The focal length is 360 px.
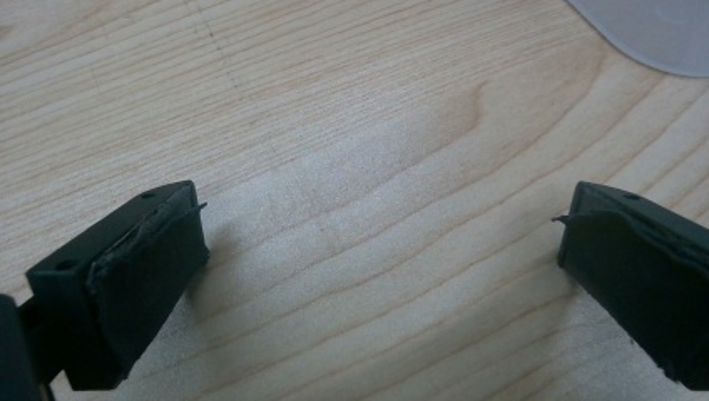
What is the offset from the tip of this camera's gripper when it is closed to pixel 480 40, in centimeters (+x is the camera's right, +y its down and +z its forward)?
(3.3, -5.7, 1.2)

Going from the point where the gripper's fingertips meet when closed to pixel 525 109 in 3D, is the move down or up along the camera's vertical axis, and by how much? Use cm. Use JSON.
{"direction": "up", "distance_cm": 3.1}

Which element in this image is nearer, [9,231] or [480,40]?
[9,231]

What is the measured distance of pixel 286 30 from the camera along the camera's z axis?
0.125m

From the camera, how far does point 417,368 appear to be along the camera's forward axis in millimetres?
85

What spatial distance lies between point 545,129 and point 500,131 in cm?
1.4

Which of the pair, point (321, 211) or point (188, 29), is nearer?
point (321, 211)

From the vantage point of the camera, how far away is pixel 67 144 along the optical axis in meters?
0.108

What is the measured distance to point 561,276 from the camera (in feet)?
0.305

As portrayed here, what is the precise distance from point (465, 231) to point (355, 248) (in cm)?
3.0

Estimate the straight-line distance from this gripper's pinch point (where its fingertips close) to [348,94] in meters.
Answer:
0.038

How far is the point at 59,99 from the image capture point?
11.4 centimetres

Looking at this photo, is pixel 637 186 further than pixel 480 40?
No

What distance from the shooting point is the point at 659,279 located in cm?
6.2

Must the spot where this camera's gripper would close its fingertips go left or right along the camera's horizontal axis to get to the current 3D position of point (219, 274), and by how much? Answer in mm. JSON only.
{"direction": "left", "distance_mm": 45}

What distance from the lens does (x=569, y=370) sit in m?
0.085

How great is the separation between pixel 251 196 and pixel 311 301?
0.034m

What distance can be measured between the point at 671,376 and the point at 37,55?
0.613 feet

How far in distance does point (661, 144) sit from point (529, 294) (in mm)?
65

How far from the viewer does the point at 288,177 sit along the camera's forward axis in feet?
0.341

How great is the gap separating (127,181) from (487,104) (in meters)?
0.110

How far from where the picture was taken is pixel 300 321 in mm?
89

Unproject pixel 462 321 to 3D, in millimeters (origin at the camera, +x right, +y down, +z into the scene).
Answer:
(26, 30, 89)

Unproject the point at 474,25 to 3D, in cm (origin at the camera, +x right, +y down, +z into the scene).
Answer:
(4.2, -6.1, 12.7)

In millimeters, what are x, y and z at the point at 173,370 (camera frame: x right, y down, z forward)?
(-43, 40, 85)
